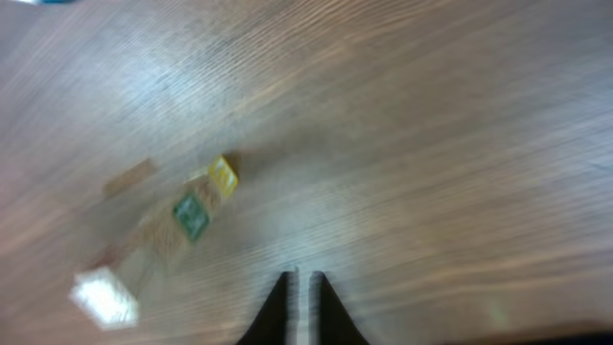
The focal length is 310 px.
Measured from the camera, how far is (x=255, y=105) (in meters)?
0.257

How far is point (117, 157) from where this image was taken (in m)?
0.312

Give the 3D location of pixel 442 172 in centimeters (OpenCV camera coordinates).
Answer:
(11.4, 0.1, 25.5)

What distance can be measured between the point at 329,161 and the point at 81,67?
233mm

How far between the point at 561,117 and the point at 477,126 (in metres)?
0.055

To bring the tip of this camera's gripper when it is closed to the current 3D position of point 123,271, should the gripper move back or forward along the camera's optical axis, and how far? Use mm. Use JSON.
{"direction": "forward", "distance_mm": 70}

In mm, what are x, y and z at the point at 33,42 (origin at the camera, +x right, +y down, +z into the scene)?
(-237, -113, 269)

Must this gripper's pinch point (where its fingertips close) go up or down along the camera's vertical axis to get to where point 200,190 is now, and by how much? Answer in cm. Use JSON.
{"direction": "up", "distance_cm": 2.0}

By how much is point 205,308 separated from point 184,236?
0.775ft

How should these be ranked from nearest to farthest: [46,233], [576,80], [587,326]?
[576,80]
[587,326]
[46,233]

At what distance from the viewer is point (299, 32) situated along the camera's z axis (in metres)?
0.224

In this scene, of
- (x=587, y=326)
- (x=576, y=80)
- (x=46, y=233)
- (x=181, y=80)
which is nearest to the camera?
(x=576, y=80)

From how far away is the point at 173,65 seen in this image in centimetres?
25.5

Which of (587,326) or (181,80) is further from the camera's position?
(587,326)

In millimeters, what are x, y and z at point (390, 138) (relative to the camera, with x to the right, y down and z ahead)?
(70, -27, 249)

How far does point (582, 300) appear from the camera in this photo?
0.289 m

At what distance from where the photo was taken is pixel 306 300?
360 millimetres

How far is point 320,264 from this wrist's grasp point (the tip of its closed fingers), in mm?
242

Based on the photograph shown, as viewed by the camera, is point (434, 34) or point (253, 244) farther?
point (253, 244)

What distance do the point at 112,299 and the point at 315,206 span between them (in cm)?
17.6

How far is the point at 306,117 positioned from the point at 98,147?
0.713ft

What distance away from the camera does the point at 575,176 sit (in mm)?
236

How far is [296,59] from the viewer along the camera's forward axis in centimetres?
23.4

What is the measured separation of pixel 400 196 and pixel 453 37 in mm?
131

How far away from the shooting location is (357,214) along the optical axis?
290mm

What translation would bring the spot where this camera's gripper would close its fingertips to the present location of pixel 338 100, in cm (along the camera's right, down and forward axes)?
(2.8, -9.1, 14.8)

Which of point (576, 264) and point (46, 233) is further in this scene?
point (46, 233)
